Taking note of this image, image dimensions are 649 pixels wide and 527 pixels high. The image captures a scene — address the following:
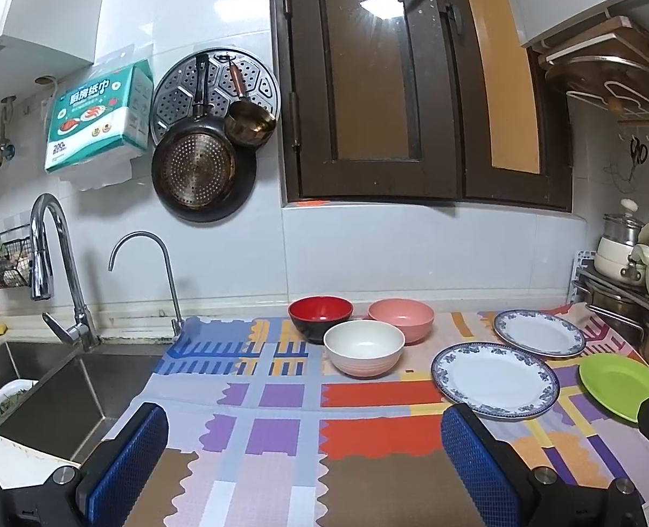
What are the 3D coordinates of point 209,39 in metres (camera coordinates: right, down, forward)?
(-0.232, -0.498, 0.567)

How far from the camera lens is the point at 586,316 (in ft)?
1.96

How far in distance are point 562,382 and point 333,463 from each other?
15.97 inches

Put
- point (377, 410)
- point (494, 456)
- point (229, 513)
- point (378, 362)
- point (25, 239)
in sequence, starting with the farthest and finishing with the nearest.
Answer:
point (25, 239) > point (378, 362) > point (377, 410) > point (229, 513) > point (494, 456)

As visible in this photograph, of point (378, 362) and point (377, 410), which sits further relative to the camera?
point (378, 362)

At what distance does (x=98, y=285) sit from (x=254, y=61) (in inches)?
25.31

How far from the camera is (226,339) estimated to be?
2.073 feet

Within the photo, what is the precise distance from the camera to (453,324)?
0.65 metres

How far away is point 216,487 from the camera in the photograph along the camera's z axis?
0.28 metres

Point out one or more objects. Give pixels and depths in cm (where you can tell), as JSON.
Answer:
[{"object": "green plate", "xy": [626, 385]}, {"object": "red-and-black bowl", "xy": [321, 316]}, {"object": "steel sink", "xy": [38, 392], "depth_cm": 44.5}, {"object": "pink bowl", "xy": [401, 319]}, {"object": "white bowl", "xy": [363, 347], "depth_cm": 55.0}]

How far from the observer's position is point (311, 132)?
0.68 m

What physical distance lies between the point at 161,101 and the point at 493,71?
777mm

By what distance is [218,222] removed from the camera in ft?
2.19

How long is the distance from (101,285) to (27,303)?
0.38 metres

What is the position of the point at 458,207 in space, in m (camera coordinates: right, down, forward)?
(0.284, -0.126, 0.662)

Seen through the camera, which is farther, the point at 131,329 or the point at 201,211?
the point at 131,329

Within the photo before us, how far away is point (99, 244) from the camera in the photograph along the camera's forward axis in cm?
67.1

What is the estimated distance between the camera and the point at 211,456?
32.4 cm
